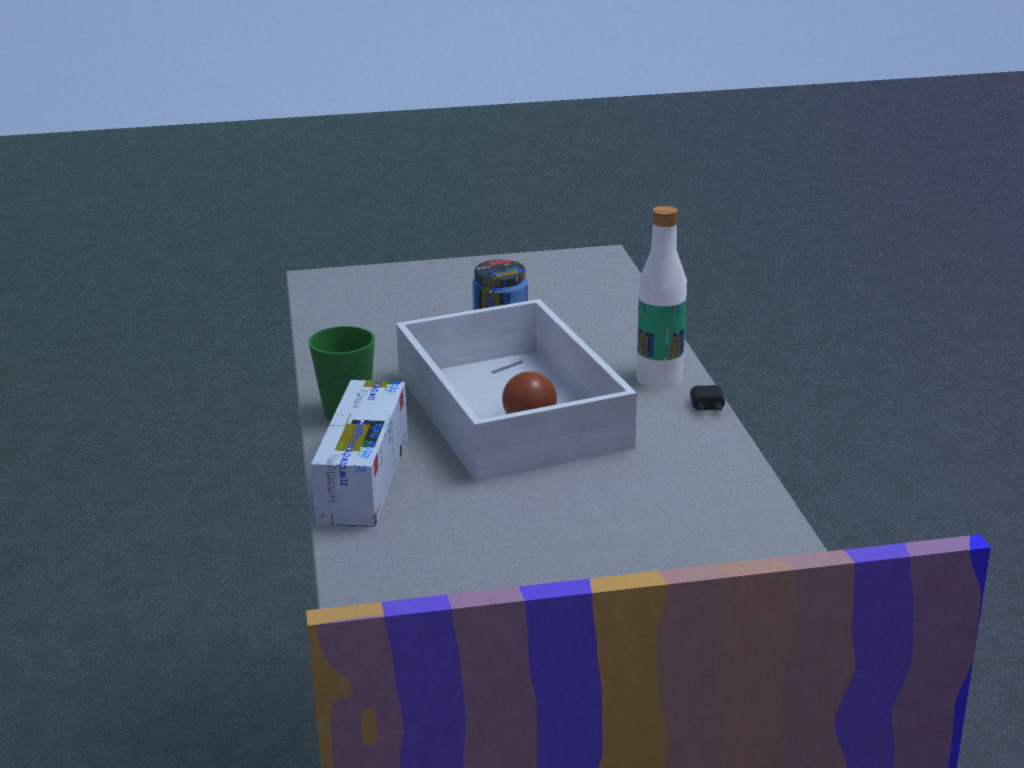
Distance of the ball seen at [528, 392] from the lens (m)?
1.74 meters
Distance of the bottle seen at [662, 307] from the lens (m)?
1.83 meters
Distance of the plug seen at [707, 397] from the lens (m)?
1.81 meters
Distance of the box seen at [360, 454] from the lens (m)?
1.58 meters
Distance of point [362, 323] from the lens (m)?
2.07 meters
